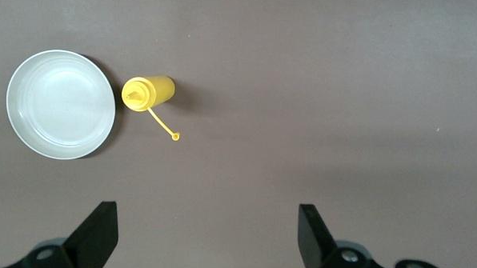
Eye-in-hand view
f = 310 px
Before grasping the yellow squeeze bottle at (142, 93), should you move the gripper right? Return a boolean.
false
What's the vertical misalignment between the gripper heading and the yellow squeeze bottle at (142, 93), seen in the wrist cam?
1.4 in up
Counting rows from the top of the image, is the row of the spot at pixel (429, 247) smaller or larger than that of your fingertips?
larger
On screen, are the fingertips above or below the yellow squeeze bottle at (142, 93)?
below
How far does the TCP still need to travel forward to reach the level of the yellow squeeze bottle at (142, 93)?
10.2 in
